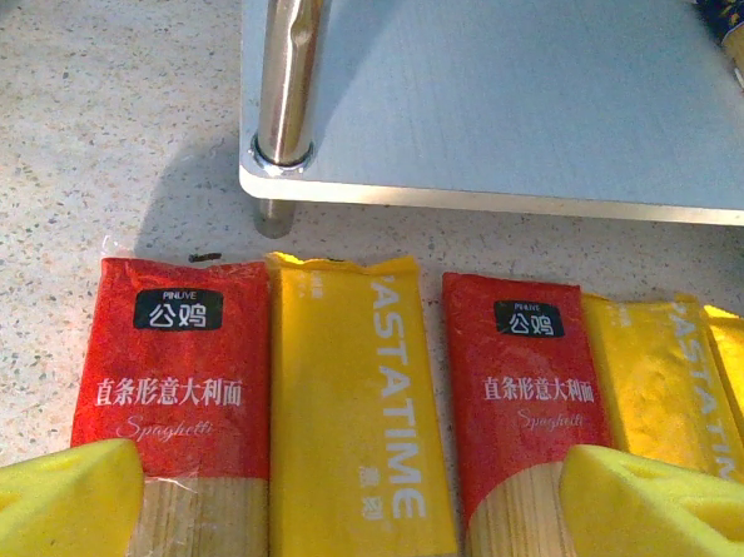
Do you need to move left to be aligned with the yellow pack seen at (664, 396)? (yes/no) no
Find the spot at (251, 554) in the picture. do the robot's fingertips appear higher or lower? higher
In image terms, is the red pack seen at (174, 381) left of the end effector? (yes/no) yes
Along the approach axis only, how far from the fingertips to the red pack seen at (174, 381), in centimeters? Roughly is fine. 10 centimeters
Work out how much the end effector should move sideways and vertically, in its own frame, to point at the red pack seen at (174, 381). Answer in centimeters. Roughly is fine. left: 8 centimeters, down: 6 centimeters
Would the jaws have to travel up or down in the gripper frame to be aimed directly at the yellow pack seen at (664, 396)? down
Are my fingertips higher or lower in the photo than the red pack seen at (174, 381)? lower
